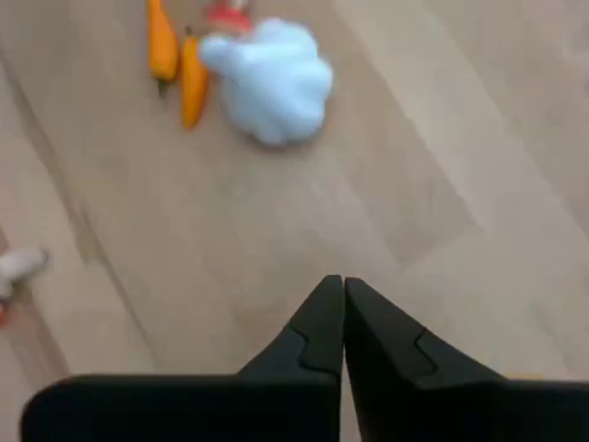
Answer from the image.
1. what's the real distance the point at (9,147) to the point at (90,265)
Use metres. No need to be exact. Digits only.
0.09
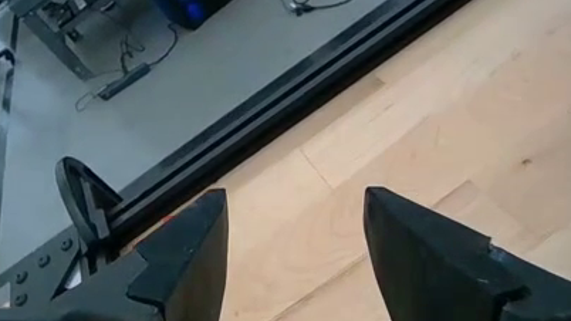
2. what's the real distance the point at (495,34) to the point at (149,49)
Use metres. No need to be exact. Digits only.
2.25
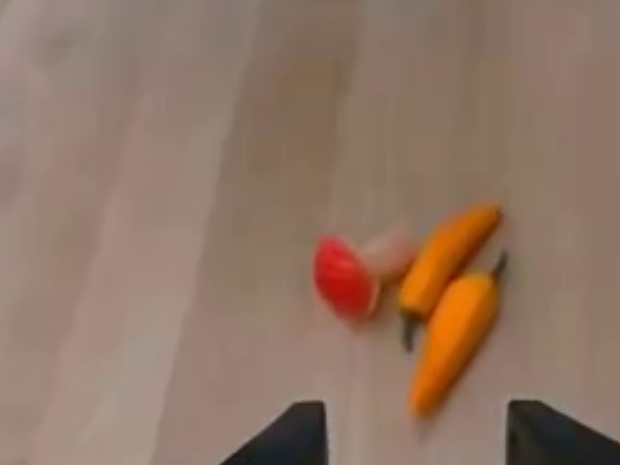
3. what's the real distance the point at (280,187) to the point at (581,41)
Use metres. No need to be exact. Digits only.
0.13
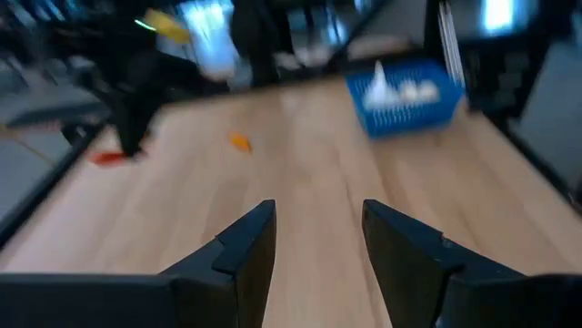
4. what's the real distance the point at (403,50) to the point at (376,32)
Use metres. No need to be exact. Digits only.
0.13
